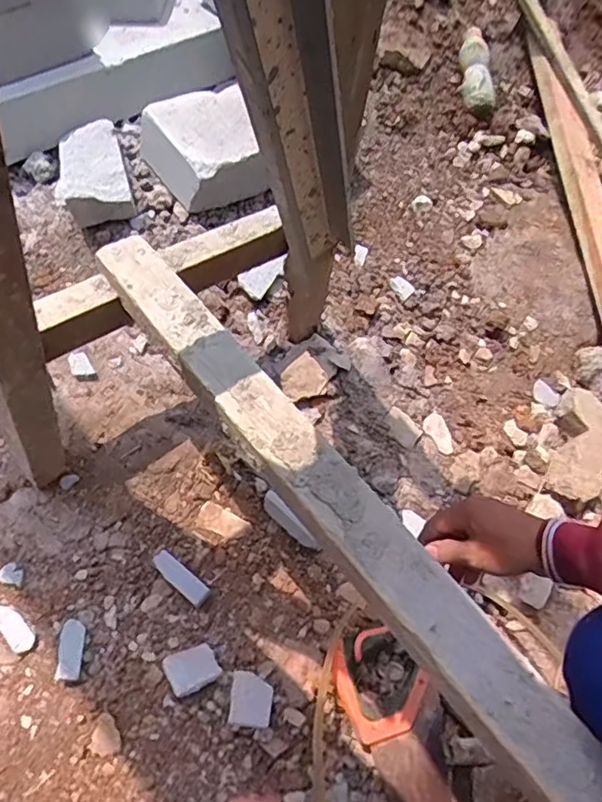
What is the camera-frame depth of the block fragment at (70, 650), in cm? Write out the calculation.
Edge pixels: (74, 619), (66, 682)
Real size across the line of sight ≈ 7.6 cm
Size in the image = √((74 - 66)² + (682 - 619)²) = 64 px
Focal length ≈ 580 px
Depth = focal length × real size / size in the image = 580 × 7.6 / 64 = 68.9 cm
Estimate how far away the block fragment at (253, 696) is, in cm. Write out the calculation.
Edge pixels: (249, 671), (249, 728)
Real size across the line of sight ≈ 7.0 cm
Size in the image = 728 - 671 = 57 px
Depth = focal length × real size / size in the image = 580 × 7.0 / 57 = 71.2 cm
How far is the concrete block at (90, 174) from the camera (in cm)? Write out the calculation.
Edge pixels: (77, 128), (102, 224)
Real size across the line of sight ≈ 16.8 cm
Size in the image = √((102 - 77)² + (224 - 128)²) = 99 px
Depth = focal length × real size / size in the image = 580 × 16.8 / 99 = 98.4 cm
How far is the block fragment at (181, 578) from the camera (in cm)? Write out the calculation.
Edge pixels: (155, 555), (205, 601)
Real size across the line of sight ≈ 9.1 cm
Size in the image = √((205 - 155)² + (601 - 555)²) = 68 px
Depth = focal length × real size / size in the image = 580 × 9.1 / 68 = 77.6 cm
